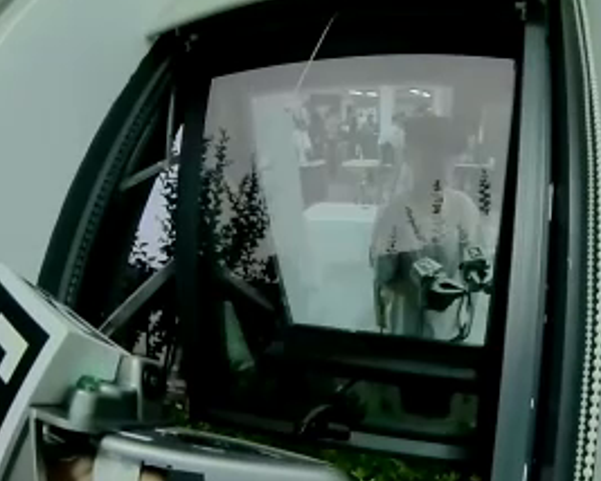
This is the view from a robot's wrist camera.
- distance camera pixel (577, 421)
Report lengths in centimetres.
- 16.8cm.
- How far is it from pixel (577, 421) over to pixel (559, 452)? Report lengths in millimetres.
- 30mm.
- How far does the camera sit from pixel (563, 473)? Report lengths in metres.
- 0.156m.
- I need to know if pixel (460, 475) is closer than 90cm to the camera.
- Yes.
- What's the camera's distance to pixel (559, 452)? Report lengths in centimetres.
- 16.5cm.
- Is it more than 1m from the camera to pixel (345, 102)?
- No.
